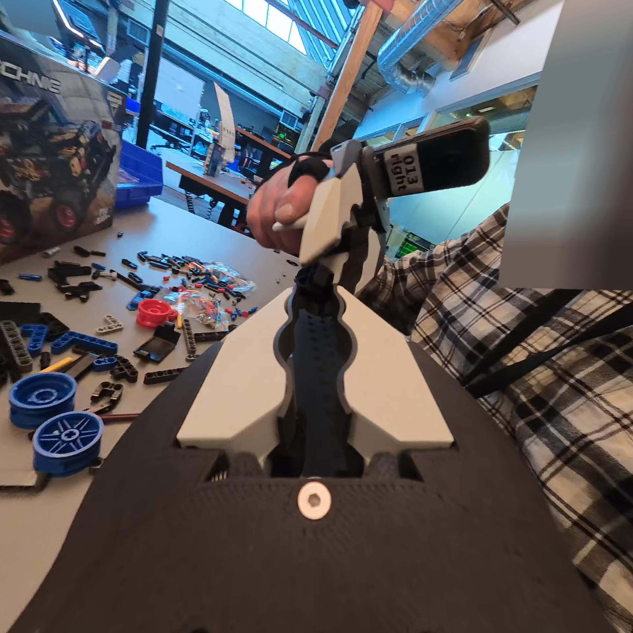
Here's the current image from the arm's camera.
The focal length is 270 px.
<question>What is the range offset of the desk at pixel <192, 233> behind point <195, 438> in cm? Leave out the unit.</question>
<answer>51</answer>
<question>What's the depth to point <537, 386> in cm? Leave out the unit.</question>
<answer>21</answer>
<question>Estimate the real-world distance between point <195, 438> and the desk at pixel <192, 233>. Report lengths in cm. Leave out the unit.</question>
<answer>60</answer>
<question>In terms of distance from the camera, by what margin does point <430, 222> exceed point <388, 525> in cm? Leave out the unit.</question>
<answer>298</answer>
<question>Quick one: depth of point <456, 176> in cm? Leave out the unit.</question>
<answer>21</answer>
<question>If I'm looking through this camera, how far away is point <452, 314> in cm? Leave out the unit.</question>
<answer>32</answer>
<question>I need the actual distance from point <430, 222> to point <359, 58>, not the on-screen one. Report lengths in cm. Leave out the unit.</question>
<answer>224</answer>
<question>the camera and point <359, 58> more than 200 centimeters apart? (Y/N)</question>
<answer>Y</answer>
